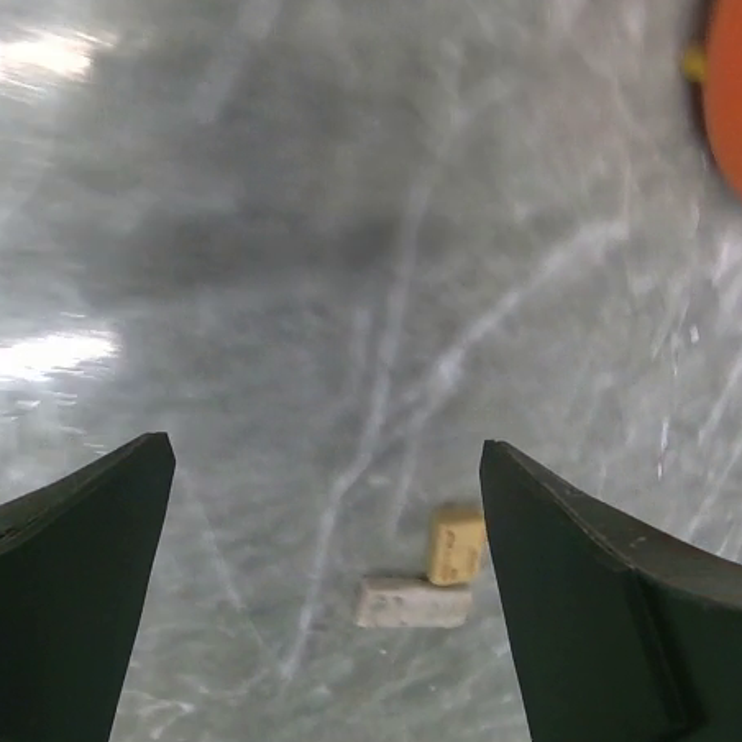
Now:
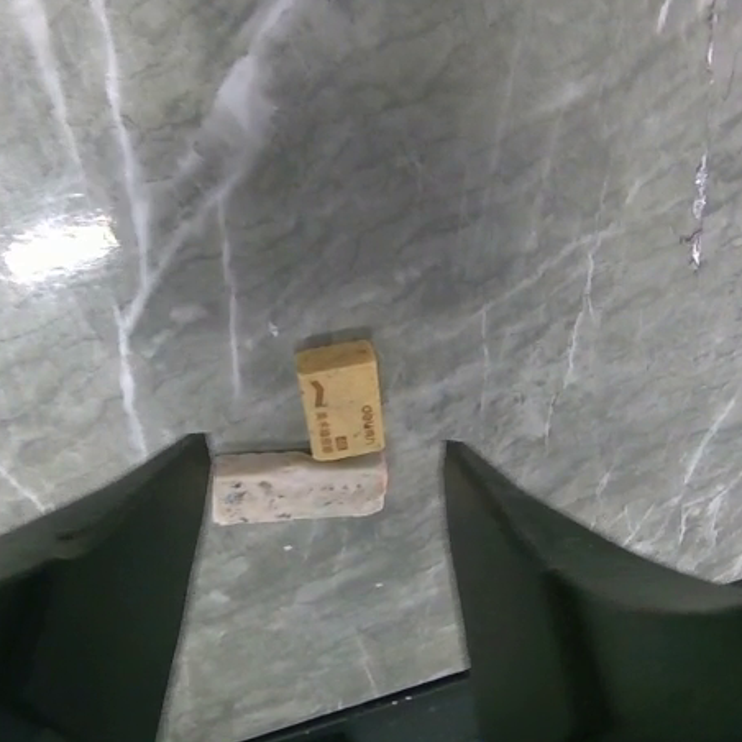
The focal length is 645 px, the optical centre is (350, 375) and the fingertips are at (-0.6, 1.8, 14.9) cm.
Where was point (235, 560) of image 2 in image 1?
[345, 660]
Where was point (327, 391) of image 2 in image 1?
[457, 538]
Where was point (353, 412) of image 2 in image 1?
[466, 554]
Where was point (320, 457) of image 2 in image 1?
[438, 582]
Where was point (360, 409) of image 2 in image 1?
[470, 552]
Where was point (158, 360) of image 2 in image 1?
[352, 509]
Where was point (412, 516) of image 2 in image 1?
[468, 633]
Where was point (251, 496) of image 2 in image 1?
[388, 606]
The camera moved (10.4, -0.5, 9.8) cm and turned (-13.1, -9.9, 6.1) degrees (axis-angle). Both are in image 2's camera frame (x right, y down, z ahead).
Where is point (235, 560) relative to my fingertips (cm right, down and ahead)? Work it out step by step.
In image 1: (345, 660)
Lens distortion: small
Corrected for the turn = (345, 660) rotated by (13.1, 9.9, -6.1) degrees = (475, 494)
Parallax in x = 475 - 235 = 240 px
Pixels from centre = 475 - 350 = 125 px
Depth = (focal length · move right - pixels from centre · move ahead) / parallax = (645 · 10.4 - 125 · 9.8) / 240 = (6708 - 1225) / 240 = 5483 / 240 = 22.8 cm
Right of the camera = (x - centre x) · depth / focal length = (235 - 350) · 22.8 / 645 = -4.1 cm
Down from the camera = (y - centre y) · depth / focal length = (560 - 375) · 22.8 / 645 = 6.5 cm
From the fingertips = (right, down, depth) - fingertips = (-4.1, 6.5, 22.8) - (-0.6, 1.8, 14.9) = (-3.5, 4.7, 7.9) cm
Is that point where the fingertips would close? no
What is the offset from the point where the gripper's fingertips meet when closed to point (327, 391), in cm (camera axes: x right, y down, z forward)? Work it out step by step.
In image 1: (457, 538)
Lens distortion: small
Corrected for the turn = (457, 538) rotated by (13.1, 9.9, -6.1) degrees = (581, 373)
Parallax in x = 581 - 327 = 254 px
Pixels from centre = 581 - 350 = 231 px
Depth = (focal length · move right - pixels from centre · move ahead) / parallax = (645 · 10.4 - 231 · 9.8) / 254 = (6708 - 2263.8) / 254 = 4444.2 / 254 = 17.5 cm
Right of the camera = (x - centre x) · depth / focal length = (327 - 350) · 17.5 / 645 = -0.6 cm
Down from the camera = (y - centre y) · depth / focal length = (391 - 375) · 17.5 / 645 = 0.4 cm
From the fingertips = (right, down, depth) - fingertips = (-0.6, 0.4, 17.5) - (-0.6, 1.8, 14.9) = (0.0, -1.4, 2.6) cm
Is that point where the fingertips would close? no
